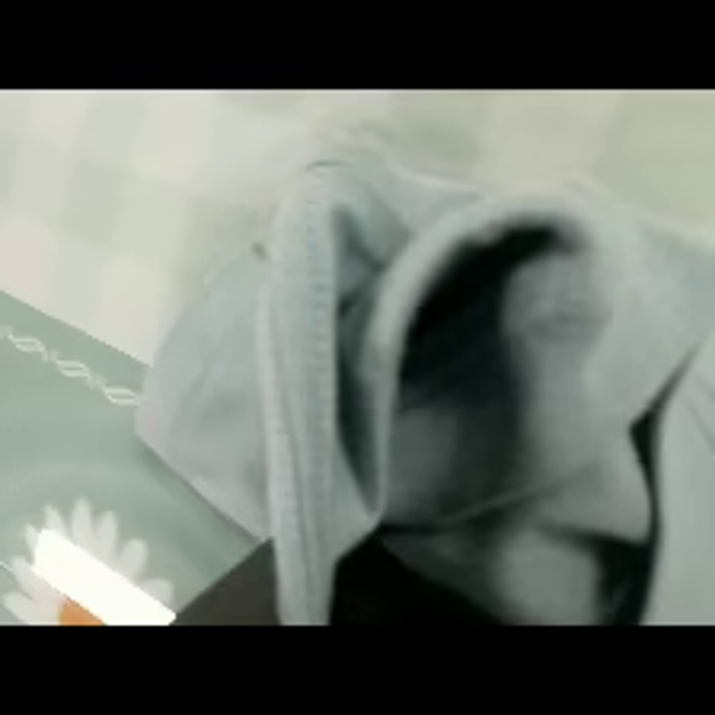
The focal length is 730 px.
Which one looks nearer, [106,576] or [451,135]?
[451,135]

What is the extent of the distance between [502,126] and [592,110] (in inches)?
1.09

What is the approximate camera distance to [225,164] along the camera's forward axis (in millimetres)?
300

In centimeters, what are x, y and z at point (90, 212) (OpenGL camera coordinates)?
(-10.2, 8.6, -34.1)

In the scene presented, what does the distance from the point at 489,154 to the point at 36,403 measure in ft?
0.810

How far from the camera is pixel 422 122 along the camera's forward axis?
0.836ft

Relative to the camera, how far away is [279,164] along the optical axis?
0.285 metres

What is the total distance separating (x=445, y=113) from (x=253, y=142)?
0.080 meters

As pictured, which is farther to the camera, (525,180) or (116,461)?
(116,461)

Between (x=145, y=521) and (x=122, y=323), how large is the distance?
0.091m

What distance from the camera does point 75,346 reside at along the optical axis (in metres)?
0.352

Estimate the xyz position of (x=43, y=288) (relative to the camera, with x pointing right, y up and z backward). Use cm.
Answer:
(-13.2, 5.4, -36.2)

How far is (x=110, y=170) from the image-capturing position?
1.093 feet

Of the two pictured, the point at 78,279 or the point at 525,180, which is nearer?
the point at 525,180

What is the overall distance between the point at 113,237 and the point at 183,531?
0.450 feet

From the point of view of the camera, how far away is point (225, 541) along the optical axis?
12.19 inches

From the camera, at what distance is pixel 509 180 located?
0.240 metres

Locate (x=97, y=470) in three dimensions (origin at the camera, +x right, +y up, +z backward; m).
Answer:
(-0.101, -0.035, -0.347)

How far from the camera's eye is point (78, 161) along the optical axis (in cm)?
34.3

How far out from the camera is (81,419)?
351 mm

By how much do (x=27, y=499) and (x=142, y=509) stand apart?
79mm
